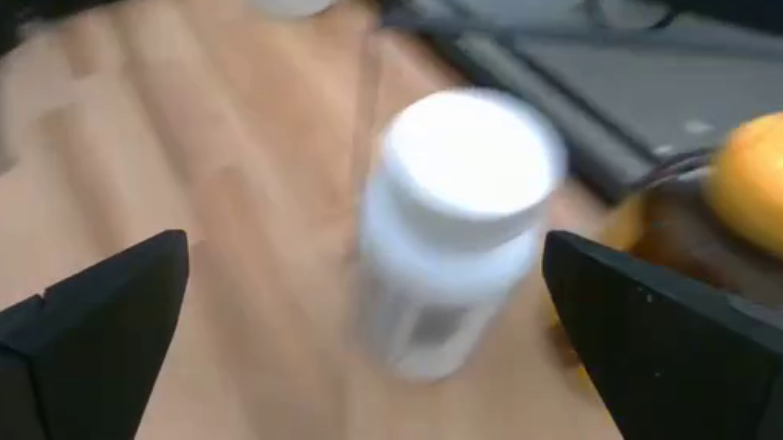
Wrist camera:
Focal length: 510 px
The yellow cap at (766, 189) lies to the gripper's right.
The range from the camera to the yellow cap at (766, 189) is 14.1 centimetres.
